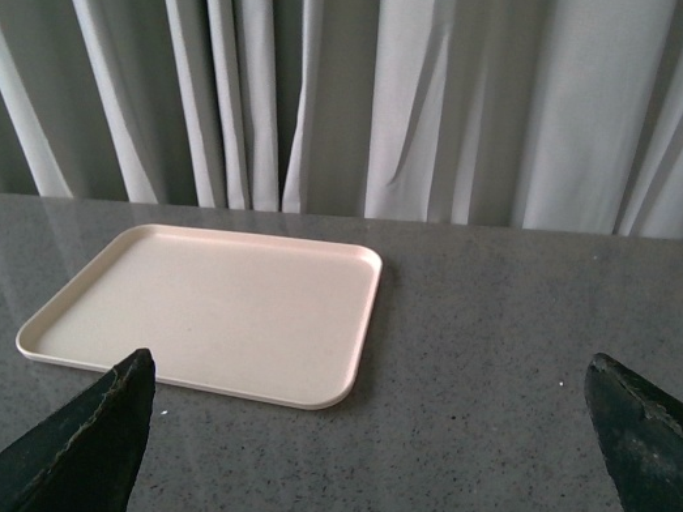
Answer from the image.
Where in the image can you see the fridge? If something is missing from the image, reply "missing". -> missing
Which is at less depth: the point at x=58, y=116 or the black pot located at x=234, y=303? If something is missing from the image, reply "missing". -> missing
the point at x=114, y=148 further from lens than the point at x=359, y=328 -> Yes.
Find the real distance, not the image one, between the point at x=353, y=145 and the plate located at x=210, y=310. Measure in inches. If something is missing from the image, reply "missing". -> About 10.2 inches.
